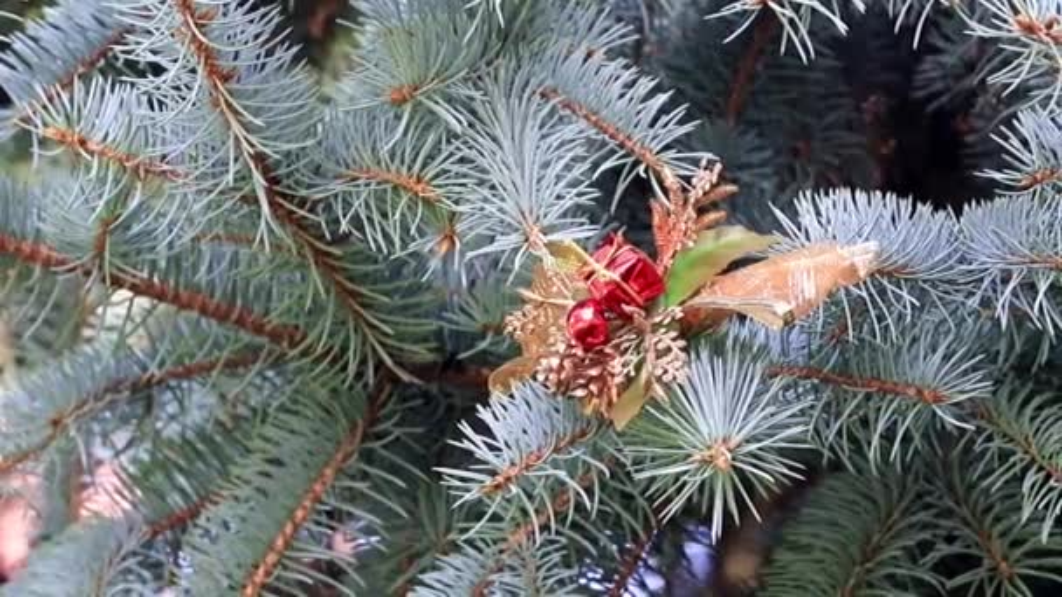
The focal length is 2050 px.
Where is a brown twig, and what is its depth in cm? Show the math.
Pixel: (862, 383)
Endpoints: (769, 369), (947, 398)
Apparent size = √((947 − 769)² + (398 − 369)²) = 180 px
Physical size ≈ 6.5 cm
Depth = focal length × physical size / apparent size = 2050 × 6.5 / 180 = 74.0 cm
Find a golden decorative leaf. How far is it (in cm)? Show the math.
Pixel: (783, 285)
Endpoints: (687, 315), (875, 257)
Apparent size = √((875 − 687)² + (315 − 257)²) = 197 px
Physical size ≈ 6.9 cm
Depth = focal length × physical size / apparent size = 2050 × 6.9 / 197 = 71.8 cm
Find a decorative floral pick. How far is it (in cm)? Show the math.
Pixel: (661, 301)
Endpoints: (489, 381), (870, 245)
Apparent size = √((870 − 489)² + (381 − 245)²) = 405 px
Physical size ≈ 14.3 cm
Depth = focal length × physical size / apparent size = 2050 × 14.3 / 405 = 72.4 cm
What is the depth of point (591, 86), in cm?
78.9
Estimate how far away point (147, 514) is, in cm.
97.7
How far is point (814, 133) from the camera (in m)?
1.002
